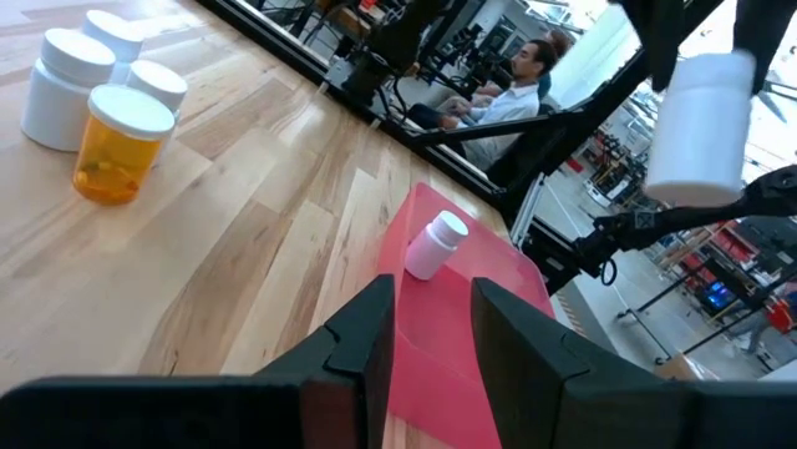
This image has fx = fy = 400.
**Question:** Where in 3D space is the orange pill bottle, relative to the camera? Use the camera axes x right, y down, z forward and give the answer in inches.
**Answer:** [-6.4, -2.6, 9.5]

